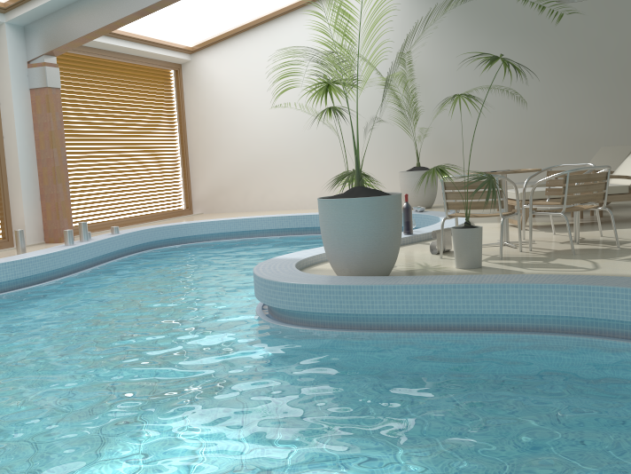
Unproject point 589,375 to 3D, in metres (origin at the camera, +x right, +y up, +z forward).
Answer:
(1.43, -0.72, 4.13)

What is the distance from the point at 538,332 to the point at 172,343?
2.46m

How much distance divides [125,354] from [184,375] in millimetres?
780

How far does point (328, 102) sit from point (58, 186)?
18.5 ft

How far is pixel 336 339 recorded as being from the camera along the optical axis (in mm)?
5270

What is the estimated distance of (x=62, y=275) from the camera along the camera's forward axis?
941 centimetres

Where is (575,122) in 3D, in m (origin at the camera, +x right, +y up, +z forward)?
(4.39, 1.92, 13.40)

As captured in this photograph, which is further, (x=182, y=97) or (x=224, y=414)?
(x=182, y=97)

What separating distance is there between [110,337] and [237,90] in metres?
10.2

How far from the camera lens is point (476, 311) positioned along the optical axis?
518 centimetres

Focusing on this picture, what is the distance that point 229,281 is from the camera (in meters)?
8.16

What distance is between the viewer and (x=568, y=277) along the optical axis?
5156 millimetres

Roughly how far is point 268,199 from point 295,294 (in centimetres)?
981

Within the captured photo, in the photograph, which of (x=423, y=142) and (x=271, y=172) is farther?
(x=271, y=172)

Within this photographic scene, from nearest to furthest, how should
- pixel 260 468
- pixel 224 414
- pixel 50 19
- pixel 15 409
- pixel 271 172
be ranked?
pixel 260 468, pixel 224 414, pixel 15 409, pixel 50 19, pixel 271 172

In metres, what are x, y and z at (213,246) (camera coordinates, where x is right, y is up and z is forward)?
(-1.55, -0.14, 11.87)

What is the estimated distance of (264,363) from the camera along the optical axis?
475 centimetres

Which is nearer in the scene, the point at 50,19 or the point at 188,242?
the point at 50,19

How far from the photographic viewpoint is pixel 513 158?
13791 mm

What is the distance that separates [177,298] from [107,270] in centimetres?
279

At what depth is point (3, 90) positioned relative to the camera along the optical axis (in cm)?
1069

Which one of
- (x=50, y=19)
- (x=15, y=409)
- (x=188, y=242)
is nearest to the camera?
(x=15, y=409)

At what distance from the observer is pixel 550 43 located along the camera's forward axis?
13.4m
